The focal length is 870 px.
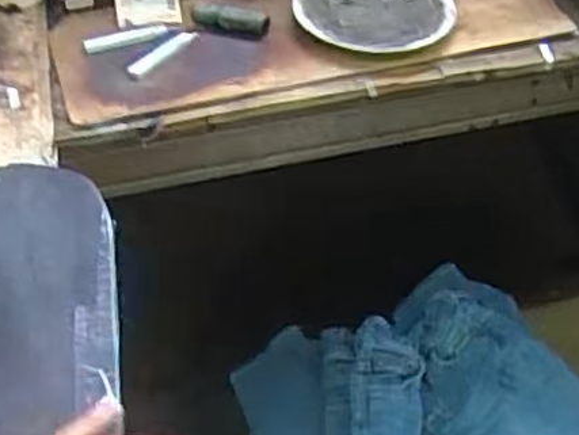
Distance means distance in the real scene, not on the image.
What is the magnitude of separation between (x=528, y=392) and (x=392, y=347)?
0.17 meters

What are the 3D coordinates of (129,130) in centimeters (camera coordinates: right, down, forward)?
(-14.4, -8.0, 82.0)

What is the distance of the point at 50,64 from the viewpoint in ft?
2.78

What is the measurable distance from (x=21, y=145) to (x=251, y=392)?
1.611ft

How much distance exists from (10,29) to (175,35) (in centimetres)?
15.8

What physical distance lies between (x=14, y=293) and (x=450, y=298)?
57.8 centimetres

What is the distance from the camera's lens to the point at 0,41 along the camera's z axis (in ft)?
2.84

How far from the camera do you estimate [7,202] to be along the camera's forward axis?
0.71 meters

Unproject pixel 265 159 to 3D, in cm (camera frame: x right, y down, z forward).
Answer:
(-2.4, -6.0, 89.7)

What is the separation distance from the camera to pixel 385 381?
96.1cm

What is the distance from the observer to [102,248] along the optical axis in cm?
67.8

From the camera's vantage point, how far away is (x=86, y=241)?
2.234 ft

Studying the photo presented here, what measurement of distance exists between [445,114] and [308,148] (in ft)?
0.49

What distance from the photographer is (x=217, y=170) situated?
898mm

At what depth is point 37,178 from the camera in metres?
0.72

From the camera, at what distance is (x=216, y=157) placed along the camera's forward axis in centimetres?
88.0

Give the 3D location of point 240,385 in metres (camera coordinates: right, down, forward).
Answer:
(-0.060, 0.217, 1.144)
